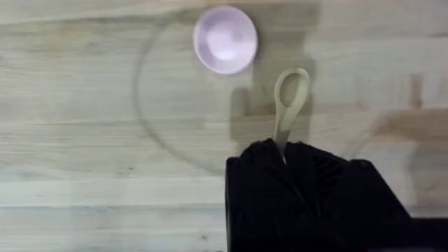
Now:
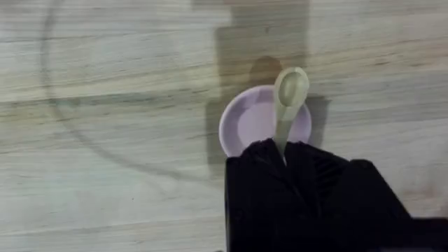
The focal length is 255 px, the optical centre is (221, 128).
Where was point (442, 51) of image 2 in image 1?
out of view
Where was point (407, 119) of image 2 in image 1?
[332, 41]
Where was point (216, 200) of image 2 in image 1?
[196, 103]
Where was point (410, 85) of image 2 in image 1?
[330, 14]
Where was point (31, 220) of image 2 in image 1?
[70, 111]
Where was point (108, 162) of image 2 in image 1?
[123, 67]
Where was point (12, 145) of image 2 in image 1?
[65, 51]
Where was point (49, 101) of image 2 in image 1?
[91, 20]
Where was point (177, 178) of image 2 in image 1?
[168, 82]
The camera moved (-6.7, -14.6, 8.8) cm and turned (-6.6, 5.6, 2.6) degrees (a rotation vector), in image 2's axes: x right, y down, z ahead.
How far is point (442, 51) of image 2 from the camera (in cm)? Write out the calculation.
Same point in image 1: out of view, so can't triangulate
Depth by eye ≈ 21.1 cm
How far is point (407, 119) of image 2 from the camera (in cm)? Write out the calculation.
Same point in image 1: (332, 41)
Lens distortion: small
Corrected for the turn = (332, 41) rotated by (6.6, -5.6, -2.6) degrees = (303, 6)
Parallax in y = 6 - 119 = -113 px
Pixels from centre = 6 - 128 = -122 px
Depth = (focal length · move down - pixels from centre · move ahead) / parallax = (255 · (-14.6) - (-122) · 8.8) / (-113) = (-3723 - (-1073.6)) / (-113) = -2649.4 / (-113) = 23.4 cm
